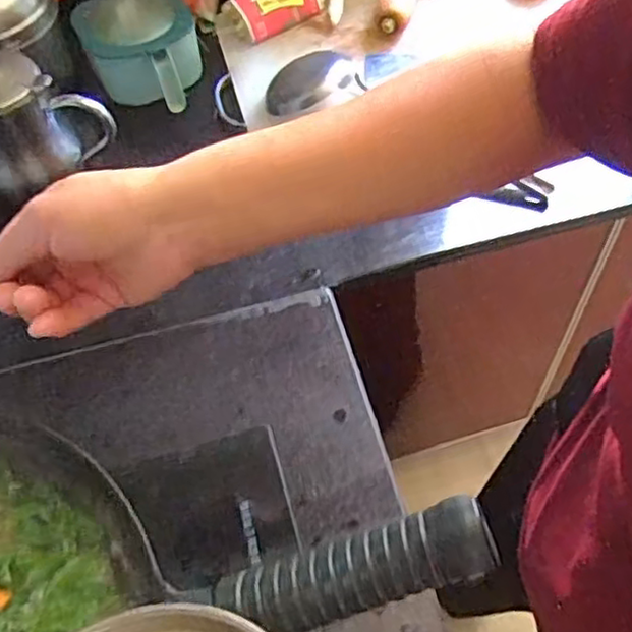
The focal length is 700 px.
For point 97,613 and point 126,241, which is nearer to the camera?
point 126,241

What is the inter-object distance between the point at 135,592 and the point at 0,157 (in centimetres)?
47.0

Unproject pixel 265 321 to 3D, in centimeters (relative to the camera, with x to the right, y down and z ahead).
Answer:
(-4.5, 0.4, 65.9)

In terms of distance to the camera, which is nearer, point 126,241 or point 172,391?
point 126,241

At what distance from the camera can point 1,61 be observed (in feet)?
2.234

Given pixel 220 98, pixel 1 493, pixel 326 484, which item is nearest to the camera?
pixel 1 493

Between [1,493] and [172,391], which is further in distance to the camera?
[172,391]

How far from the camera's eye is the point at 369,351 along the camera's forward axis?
3.771 feet

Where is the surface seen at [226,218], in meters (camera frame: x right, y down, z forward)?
(-0.043, -0.049, 0.349)

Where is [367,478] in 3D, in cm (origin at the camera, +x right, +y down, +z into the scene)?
(4.5, 13.3, 57.9)

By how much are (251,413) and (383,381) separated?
58.6cm

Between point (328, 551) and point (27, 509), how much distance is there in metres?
0.207

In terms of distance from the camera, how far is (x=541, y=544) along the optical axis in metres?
0.411

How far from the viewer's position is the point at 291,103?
753 mm

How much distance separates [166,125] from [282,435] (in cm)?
42.2

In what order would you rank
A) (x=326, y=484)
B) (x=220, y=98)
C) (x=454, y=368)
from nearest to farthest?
(x=326, y=484), (x=220, y=98), (x=454, y=368)

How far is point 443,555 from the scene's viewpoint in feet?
1.094

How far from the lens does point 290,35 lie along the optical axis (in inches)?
33.75

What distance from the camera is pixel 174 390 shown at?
61.8 centimetres

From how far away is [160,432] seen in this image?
59.4cm

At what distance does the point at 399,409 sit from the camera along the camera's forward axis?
1.188 metres

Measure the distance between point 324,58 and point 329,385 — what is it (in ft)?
1.263

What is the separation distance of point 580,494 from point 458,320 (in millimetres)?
769
